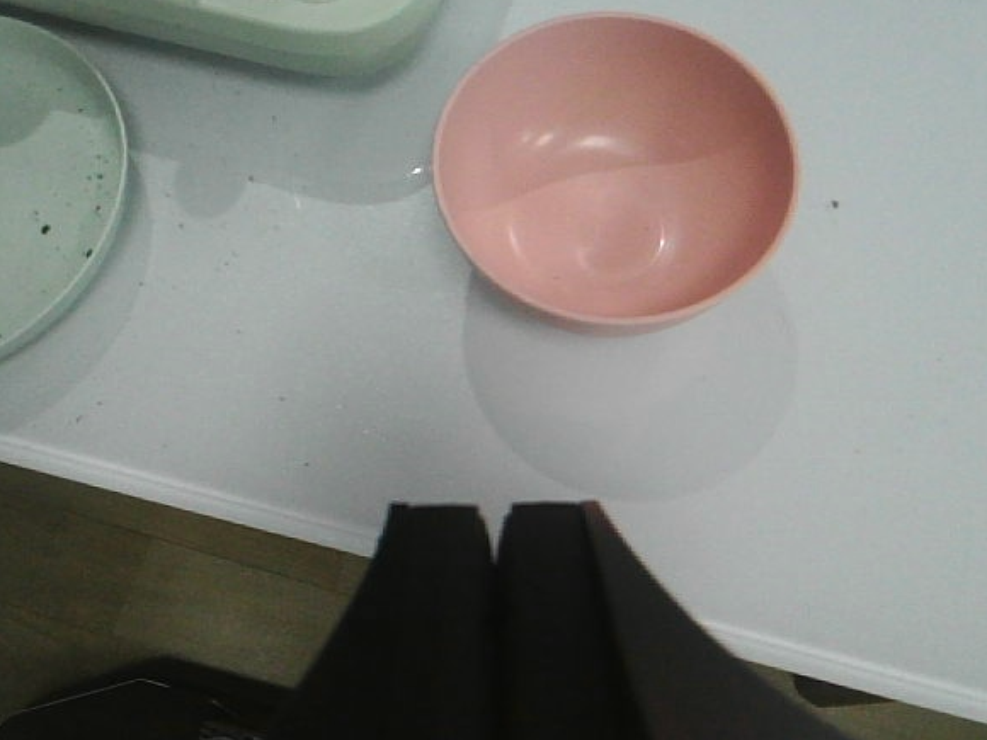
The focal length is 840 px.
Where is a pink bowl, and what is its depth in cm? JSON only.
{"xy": [615, 155], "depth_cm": 36.4}
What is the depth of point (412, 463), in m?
0.331
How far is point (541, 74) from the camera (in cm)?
33.9
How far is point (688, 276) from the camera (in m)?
0.343
